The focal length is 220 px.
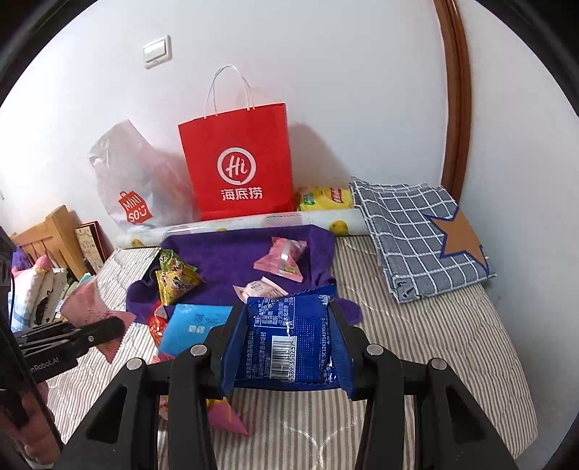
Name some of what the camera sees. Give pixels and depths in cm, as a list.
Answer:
- blue snack packet [290,333]: 10.5 cm

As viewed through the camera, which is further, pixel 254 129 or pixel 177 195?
pixel 177 195

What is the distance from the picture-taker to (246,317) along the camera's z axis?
109 millimetres

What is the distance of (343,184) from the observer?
57.9cm

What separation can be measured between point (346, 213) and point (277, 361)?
0.41m

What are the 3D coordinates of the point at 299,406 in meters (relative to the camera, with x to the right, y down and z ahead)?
(0.016, 0.182, 0.214)

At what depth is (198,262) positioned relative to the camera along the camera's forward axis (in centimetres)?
43.5

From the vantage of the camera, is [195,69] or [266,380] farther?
[195,69]

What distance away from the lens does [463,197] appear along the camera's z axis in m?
0.49

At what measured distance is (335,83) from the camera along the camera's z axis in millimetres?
417

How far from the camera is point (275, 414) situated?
0.21 m

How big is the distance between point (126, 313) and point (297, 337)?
0.540ft

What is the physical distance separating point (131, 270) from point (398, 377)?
0.55 metres

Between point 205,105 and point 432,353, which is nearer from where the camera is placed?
point 432,353

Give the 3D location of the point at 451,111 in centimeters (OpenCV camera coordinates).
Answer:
(45.8, -38.7, 39.2)

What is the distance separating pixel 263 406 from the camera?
21.6 cm

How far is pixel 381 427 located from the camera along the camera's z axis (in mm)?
43

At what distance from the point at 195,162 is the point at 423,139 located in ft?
1.95
